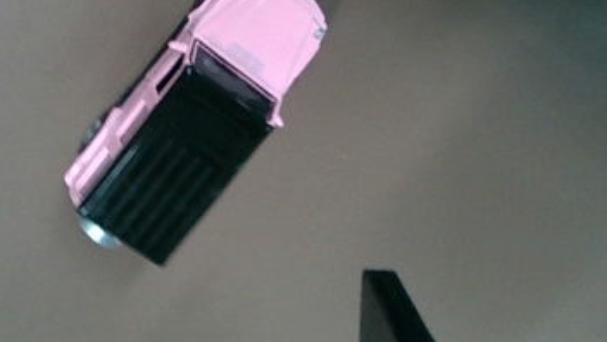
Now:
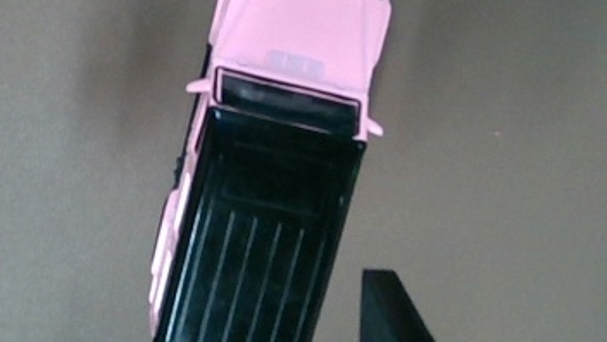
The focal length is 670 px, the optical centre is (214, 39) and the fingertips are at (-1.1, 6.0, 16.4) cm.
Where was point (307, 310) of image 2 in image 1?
[191, 222]
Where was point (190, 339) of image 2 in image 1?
[104, 212]
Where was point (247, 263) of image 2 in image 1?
[166, 176]
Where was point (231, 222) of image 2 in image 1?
[167, 145]
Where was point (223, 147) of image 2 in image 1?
[184, 95]
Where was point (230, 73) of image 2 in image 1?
[202, 46]
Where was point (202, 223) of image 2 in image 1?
[148, 138]
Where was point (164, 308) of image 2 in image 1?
[94, 184]
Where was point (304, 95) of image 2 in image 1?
[243, 81]
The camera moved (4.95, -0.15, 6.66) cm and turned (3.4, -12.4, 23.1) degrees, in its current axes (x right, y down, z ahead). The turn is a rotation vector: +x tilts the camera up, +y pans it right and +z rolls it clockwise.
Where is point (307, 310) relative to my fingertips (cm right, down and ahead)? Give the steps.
Match in image 1: (191, 222)
Lens distortion: small
Corrected for the turn = (191, 222) rotated by (-3.4, 12.4, -23.1) degrees = (421, 235)
Disparity in x = 421 - 307 = 114 px
Pixels from centre = 421 - 214 = 207 px
Depth = (focal length * move right - pixels from centre * move ahead) / disparity = (670 * 4.95 - 207 * 6.66) / 114 = (3316.5 - 1378.62) / 114 = 1937.88 / 114 = 17.0 cm
Right of the camera = (x - centre x) * depth / focal length = (307 - 214) * 17.0 / 670 = 2.4 cm
Down from the camera = (y - centre y) * depth / focal length = (310 - 39) * 17.0 / 670 = 6.9 cm
From the fingertips = (right, down, depth) - fingertips = (2.4, 6.9, 17.0) - (-1.1, 6.0, 16.4) = (3.5, 0.9, 0.6) cm
If I closed now, would that point be between the fingertips? maybe
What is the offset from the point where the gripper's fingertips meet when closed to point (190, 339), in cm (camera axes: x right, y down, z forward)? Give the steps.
Match in image 1: (104, 212)
Lens distortion: small
Corrected for the turn = (104, 212) rotated by (-3.4, 12.4, -23.1) degrees = (331, 255)
Disparity in x = 331 - 190 = 141 px
Pixels from centre = 331 - 214 = 117 px
Depth = (focal length * move right - pixels from centre * move ahead) / disparity = (670 * 4.95 - 117 * 6.66) / 141 = (3316.5 - 779.22) / 141 = 2537.28 / 141 = 18.0 cm
Right of the camera = (x - centre x) * depth / focal length = (190 - 214) * 18.0 / 670 = -0.6 cm
Down from the camera = (y - centre y) * depth / focal length = (339 - 39) * 18.0 / 670 = 8.1 cm
From the fingertips = (right, down, depth) - fingertips = (-0.6, 8.1, 18.0) - (-1.1, 6.0, 16.4) = (0.5, 2.1, 1.6) cm
If I closed now, would that point be between the fingertips? no
